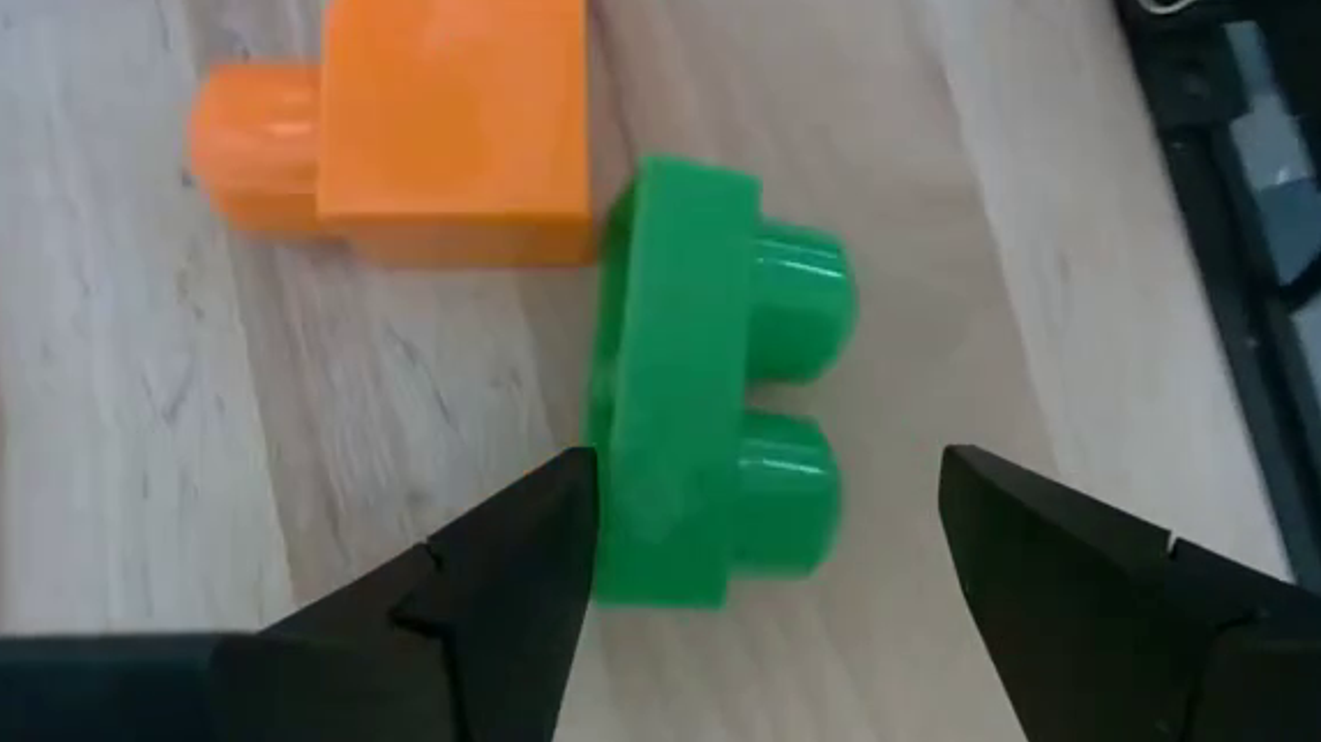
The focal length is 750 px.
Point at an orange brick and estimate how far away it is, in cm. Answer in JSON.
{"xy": [450, 88], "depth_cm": 10.6}
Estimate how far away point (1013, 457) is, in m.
0.143
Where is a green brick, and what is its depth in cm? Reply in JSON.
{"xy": [701, 415], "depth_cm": 10.5}
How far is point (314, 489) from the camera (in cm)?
12.4
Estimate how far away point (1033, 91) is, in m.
0.155
